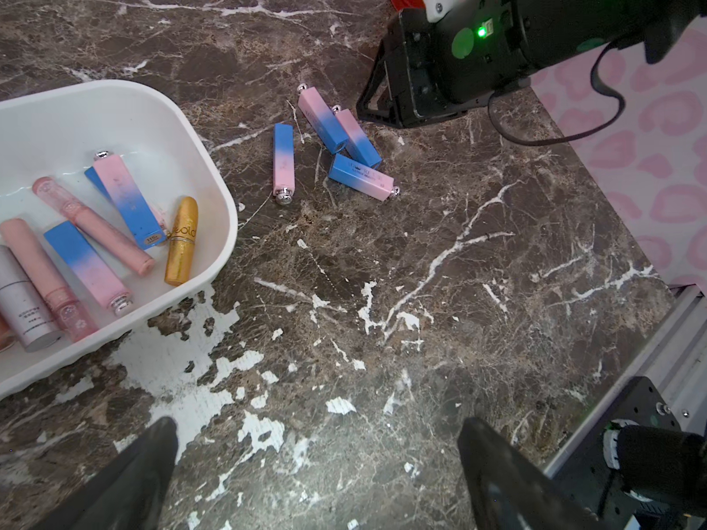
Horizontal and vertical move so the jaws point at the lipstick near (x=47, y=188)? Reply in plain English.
Just 0.216 m to the left and 0.031 m up.

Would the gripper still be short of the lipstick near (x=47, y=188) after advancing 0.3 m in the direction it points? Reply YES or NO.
NO

